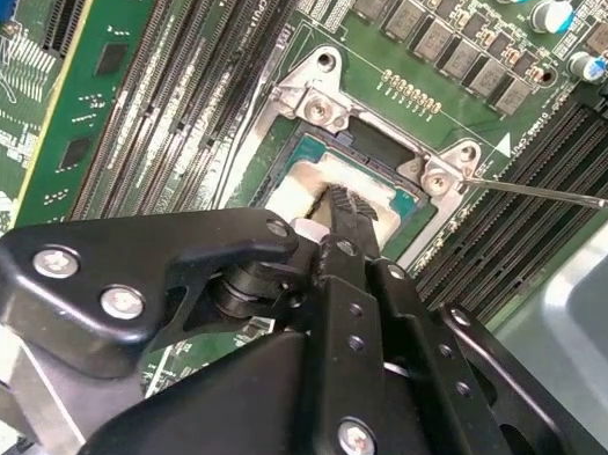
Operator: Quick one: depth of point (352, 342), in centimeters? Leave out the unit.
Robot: 8.2
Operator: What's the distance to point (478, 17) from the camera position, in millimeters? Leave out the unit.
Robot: 134
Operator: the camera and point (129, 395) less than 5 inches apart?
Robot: Yes
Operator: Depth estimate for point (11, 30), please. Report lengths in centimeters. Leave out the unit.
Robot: 13.5
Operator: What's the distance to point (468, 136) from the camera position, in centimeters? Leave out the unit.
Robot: 15.2
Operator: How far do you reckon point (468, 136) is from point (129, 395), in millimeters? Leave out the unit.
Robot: 129
